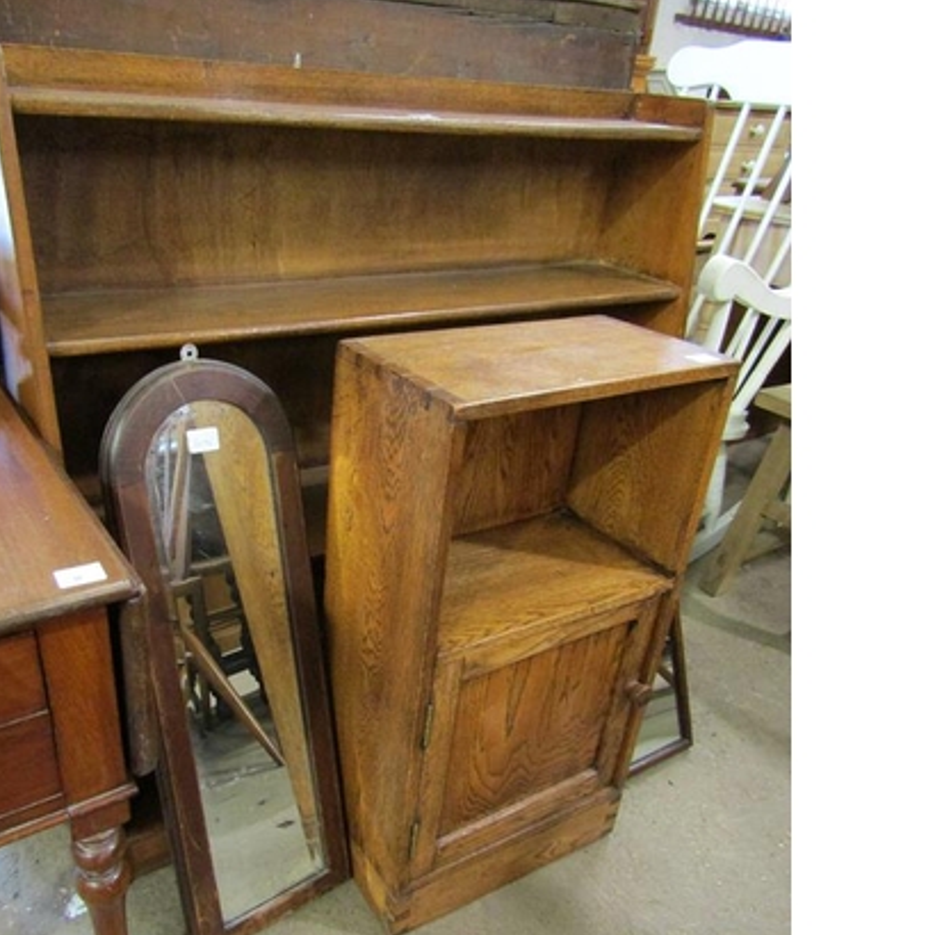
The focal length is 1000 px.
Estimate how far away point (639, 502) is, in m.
1.853
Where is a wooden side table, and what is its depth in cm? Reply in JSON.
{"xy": [28, 664], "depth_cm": 121.4}
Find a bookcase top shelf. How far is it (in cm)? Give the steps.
Pixel: (336, 115)
Opposite edges: (14, 101), (698, 135)
Size in the image = sqrt((698 - 14)^2 + (135 - 101)^2) = 685 px
Actual size: about 101.9 cm
Depth = focal length * actual size / size in the image = 1000 * 101.9 / 685 = 148.8 cm
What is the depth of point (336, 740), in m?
1.896
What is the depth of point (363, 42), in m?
1.786
